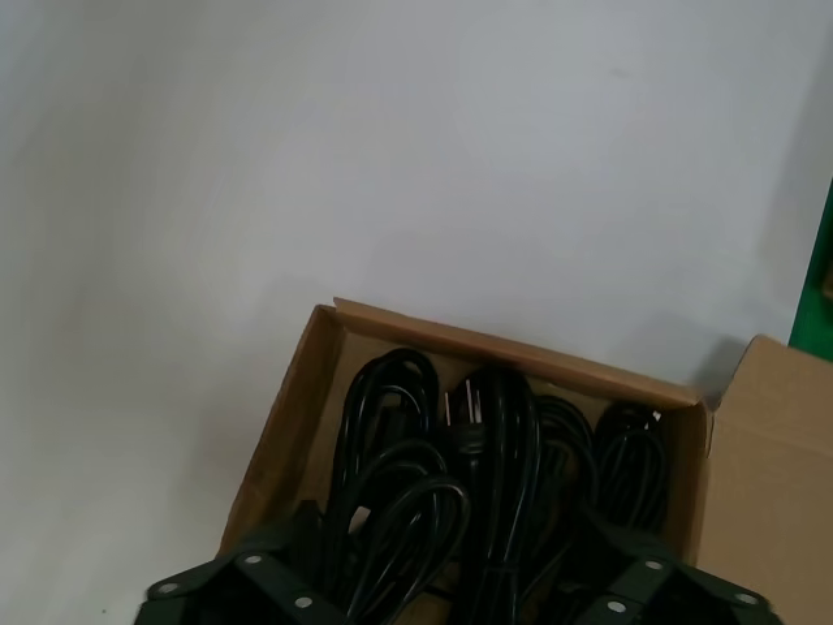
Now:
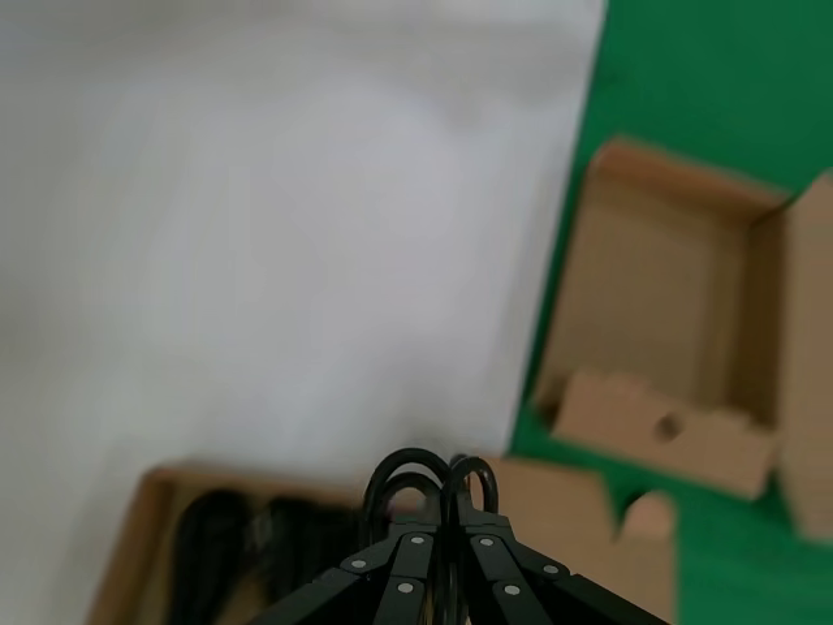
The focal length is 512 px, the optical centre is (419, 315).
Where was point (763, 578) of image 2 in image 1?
out of view
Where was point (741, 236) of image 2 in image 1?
out of view
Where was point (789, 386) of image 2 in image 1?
out of view
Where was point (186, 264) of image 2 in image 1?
[362, 79]
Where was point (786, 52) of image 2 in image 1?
out of view
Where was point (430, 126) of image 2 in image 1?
out of view
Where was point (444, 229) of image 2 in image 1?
[700, 54]
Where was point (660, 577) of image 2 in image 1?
out of view
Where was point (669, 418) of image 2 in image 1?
out of view
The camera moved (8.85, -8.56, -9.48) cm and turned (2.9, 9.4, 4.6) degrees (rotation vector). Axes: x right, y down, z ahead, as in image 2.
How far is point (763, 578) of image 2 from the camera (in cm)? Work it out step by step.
Same point in image 1: out of view, so can't triangulate
Depth ≈ 41.4 cm
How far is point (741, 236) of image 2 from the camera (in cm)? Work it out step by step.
Same point in image 1: out of view, so can't triangulate
Depth ≈ 49.0 cm
